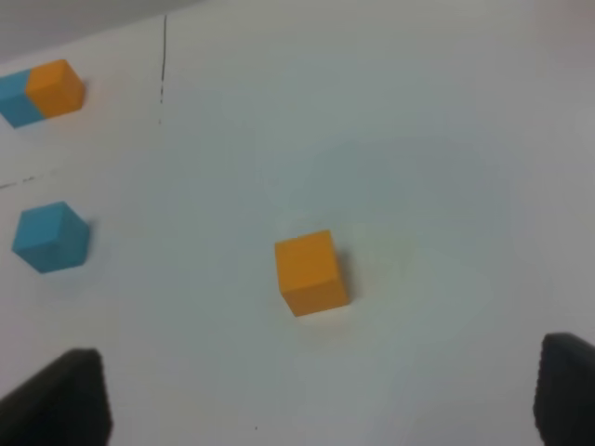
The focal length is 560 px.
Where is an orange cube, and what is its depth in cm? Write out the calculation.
Position in the image: (311, 271)
Opposite edges: (299, 236), (319, 311)
Span in pixels = sqrt((319 - 299)^2 + (311 - 236)^2) = 78 px
Real span: about 4.8 cm
Distance from the camera = focal length * real span / span in pixels = 560 * 4.8 / 78 = 34.5 cm
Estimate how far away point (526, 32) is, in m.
0.46
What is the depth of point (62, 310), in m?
0.38
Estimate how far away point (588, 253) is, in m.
0.33
